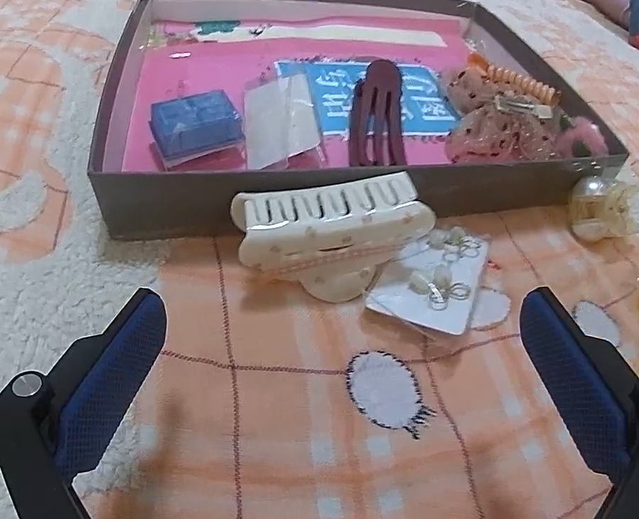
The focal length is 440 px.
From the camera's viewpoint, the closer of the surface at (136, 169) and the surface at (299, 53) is the surface at (136, 169).
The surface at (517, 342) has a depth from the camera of 6.8 in.
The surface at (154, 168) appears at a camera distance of 8.1 in.
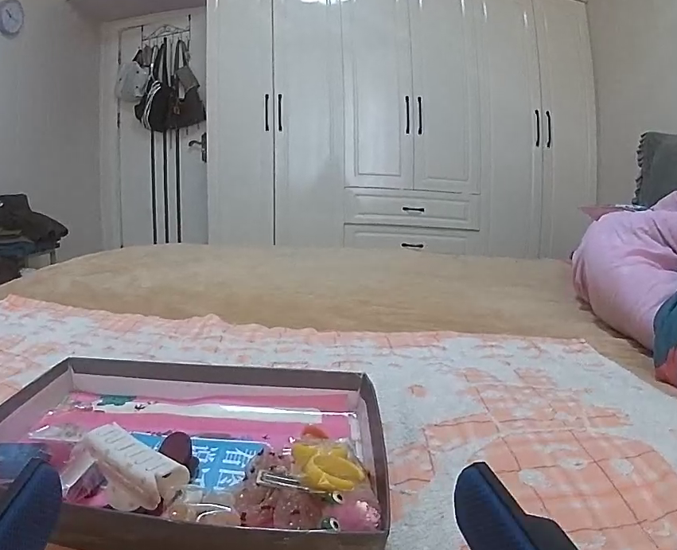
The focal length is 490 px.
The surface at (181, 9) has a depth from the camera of 119.4 in.
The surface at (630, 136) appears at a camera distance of 90.5 in.
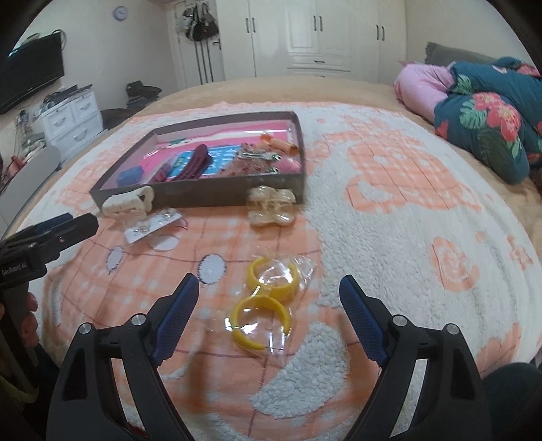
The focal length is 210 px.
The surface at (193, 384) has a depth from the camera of 3.7 in.
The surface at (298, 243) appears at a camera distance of 6.9 in.
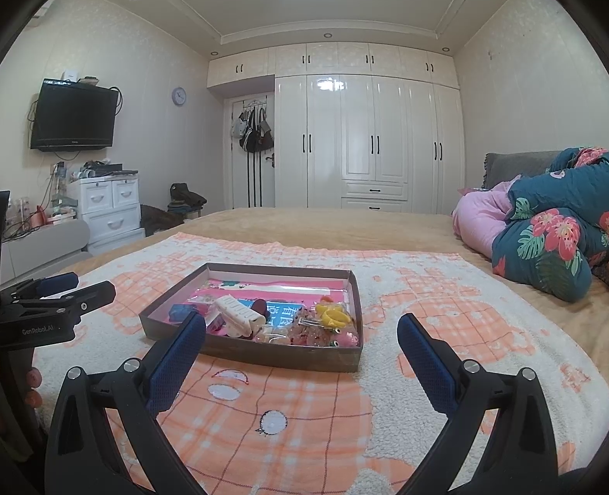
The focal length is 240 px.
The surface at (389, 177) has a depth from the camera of 100.8 in.
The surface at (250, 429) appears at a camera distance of 6.4 in.
